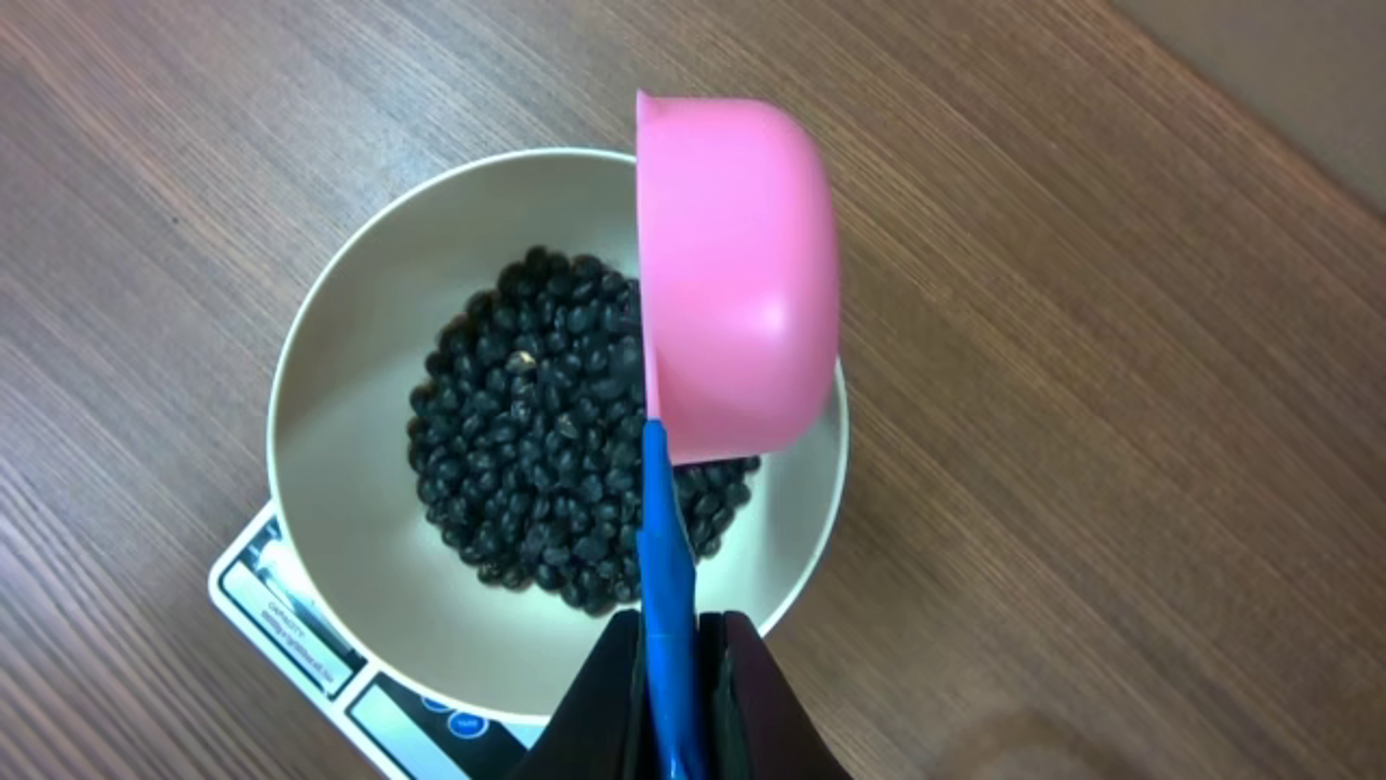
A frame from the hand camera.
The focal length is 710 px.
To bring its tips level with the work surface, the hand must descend 8.2 inches.
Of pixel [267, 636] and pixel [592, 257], pixel [267, 636] is lower.
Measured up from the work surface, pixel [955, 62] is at 0.0 inches.
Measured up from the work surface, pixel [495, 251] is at 2.5 inches.
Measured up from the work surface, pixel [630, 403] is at 2.4 inches.
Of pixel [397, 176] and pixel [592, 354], pixel [397, 176] is lower.
